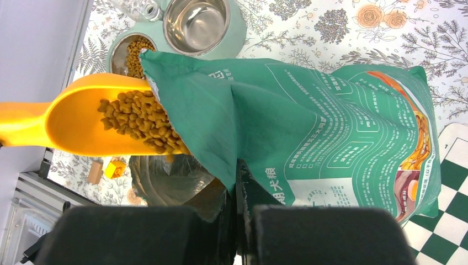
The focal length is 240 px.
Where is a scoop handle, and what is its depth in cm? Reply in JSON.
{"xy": [23, 132], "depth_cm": 14.2}
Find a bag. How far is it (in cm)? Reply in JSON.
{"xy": [330, 134], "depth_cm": 16.7}
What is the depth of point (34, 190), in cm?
60.6
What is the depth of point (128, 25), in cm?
53.8
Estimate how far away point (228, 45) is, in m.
0.44
